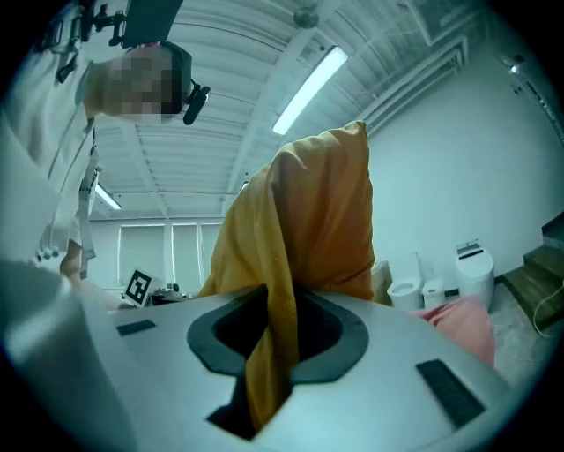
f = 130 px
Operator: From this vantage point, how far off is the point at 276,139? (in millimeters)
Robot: 1981 millimeters
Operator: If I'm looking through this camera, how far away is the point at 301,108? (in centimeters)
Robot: 120.9 centimeters
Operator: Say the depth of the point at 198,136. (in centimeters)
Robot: 157.7 centimeters
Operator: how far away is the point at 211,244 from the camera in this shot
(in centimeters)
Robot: 379.5 centimeters
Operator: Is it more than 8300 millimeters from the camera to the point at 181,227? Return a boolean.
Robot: False
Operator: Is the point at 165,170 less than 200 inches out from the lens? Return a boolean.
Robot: True
